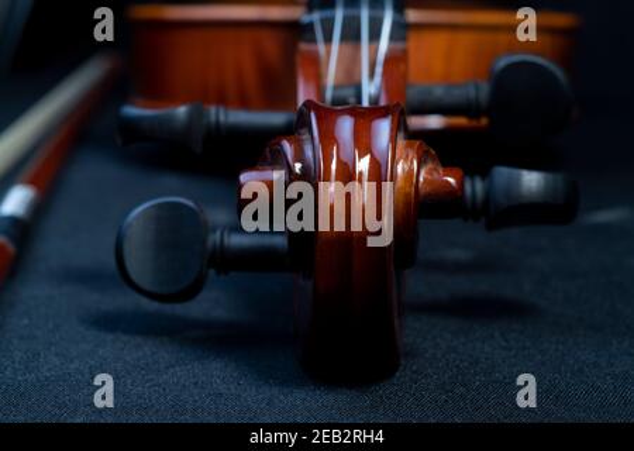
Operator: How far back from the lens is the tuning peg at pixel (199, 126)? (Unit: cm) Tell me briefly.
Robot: Around 33.5 cm.
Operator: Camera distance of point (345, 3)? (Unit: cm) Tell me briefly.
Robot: Its depth is about 39.0 cm.
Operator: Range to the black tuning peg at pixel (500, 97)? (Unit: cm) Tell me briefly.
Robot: Roughly 33.9 cm from the viewpoint.
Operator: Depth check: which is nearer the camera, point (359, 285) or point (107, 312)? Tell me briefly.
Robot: Looks like point (359, 285).
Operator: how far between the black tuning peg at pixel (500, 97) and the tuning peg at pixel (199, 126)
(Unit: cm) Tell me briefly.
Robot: Close to 7.4 cm.
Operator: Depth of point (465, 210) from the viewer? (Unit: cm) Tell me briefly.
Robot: The camera is 30.4 cm from point (465, 210).
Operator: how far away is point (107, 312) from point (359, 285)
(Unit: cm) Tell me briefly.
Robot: It's about 9.1 cm.
